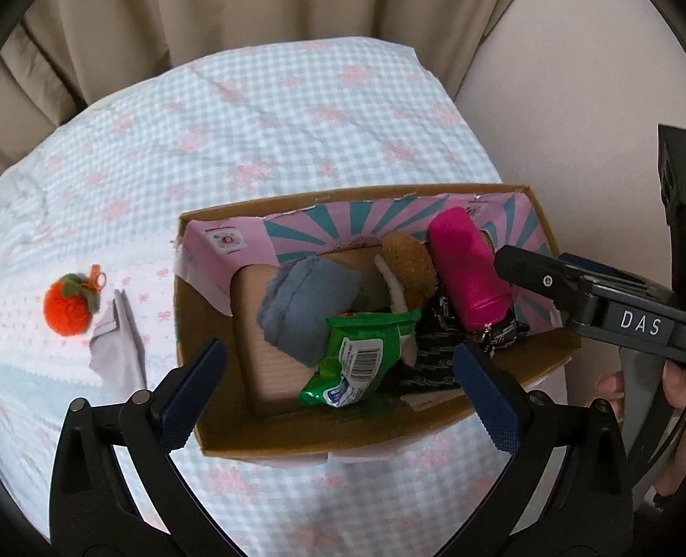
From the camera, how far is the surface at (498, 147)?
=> Approx. 0.468 m
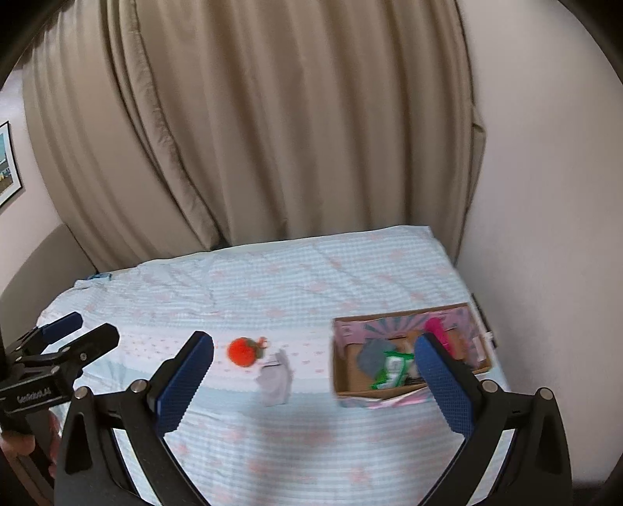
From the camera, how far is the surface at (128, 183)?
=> Approx. 0.758 m
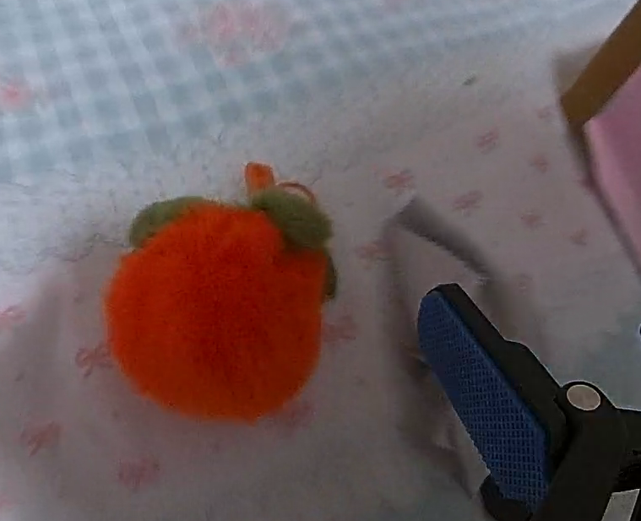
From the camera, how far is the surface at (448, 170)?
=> Approx. 0.250 m
